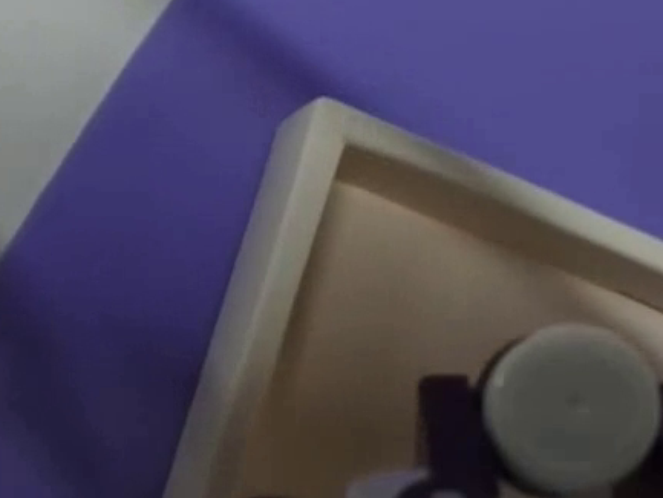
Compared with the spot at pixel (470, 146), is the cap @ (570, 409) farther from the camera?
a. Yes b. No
b. No

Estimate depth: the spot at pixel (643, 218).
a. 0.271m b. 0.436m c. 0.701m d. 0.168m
a. 0.271m

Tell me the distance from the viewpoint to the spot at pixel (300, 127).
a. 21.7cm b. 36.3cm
a. 21.7cm

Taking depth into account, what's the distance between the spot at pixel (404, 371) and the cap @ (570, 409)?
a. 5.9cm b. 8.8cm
b. 8.8cm

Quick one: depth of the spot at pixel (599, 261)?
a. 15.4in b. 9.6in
b. 9.6in

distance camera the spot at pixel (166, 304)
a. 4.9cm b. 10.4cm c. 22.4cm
c. 22.4cm

